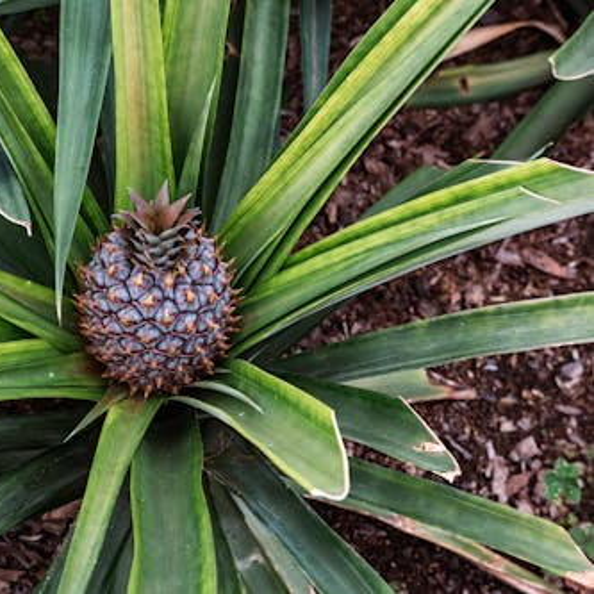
Operator: Teleop here, how wide is the pineapple so I can set the jaws?
(A) 6.9 inches (B) 4.4 inches (C) 10.8 inches
Robot: B
Operator: Can you estimate how wide the pineapple crown actually is?
(A) 2.3 inches (B) 0.6 inches (C) 0.9 inches (D) 1.4 inches
Robot: A
Operator: Find the real distance, not the image one, between the pineapple crown seen at (157, 227) and the pineapple seen at (157, 298).
(A) 2.4 inches (B) 4.4 inches
Robot: A
Operator: What's the distance to the pineapple from the camera position?
(A) 27.0 inches (B) 41.4 inches
Robot: B
Operator: If I'm looking through this camera, how far away is the pineapple crown?
(A) 22.7 inches (B) 12.9 inches (C) 70.4 inches (D) 40.0 inches
Robot: D
